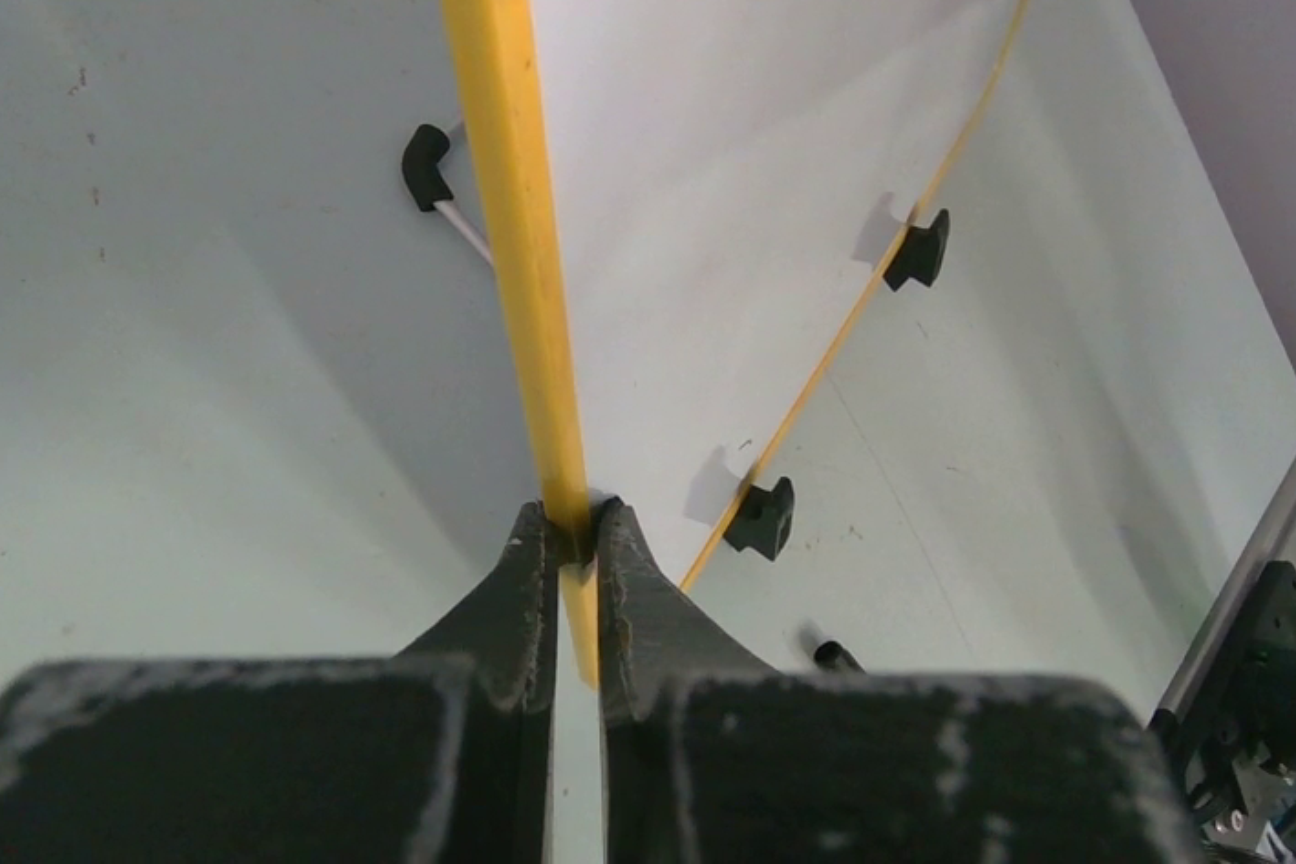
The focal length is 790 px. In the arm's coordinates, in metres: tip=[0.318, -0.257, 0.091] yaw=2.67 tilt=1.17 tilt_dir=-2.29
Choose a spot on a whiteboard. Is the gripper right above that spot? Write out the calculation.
Whiteboard: pixel (752, 119)
Going straight down, the gripper lands at: (439, 557)
Offset right in the picture: about 0.015 m
Offset up in the picture: about 0.070 m
Picture right, in the arm's axes = (cos(yaw), sin(yaw)) = (cos(2.67), sin(2.67)) = (-0.891, 0.454)
Picture up, in the arm's axes = (-sin(yaw), cos(yaw)) = (-0.454, -0.891)
Move = offset right * picture right + offset up * picture up = 0.015 * (-0.891, 0.454) + 0.070 * (-0.454, -0.891) = (-0.045, -0.056) m
Target = tip + move = (0.318, -0.257) + (-0.045, -0.056) = (0.273, -0.313) m
Distance to move = sqrt((-0.045)^2 + (-0.056)^2) = 0.072 m
Lined up (within 0.02 m)? 0.072 >= 0.02, so no
